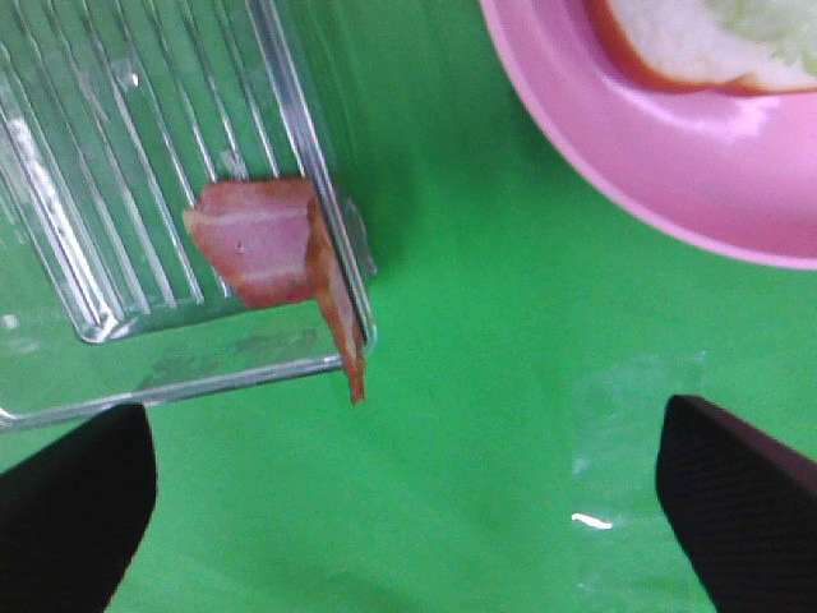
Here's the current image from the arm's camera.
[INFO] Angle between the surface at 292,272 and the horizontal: 1°
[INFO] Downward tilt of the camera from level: 67°
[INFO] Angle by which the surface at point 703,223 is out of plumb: 25°
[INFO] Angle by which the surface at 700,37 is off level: 7°
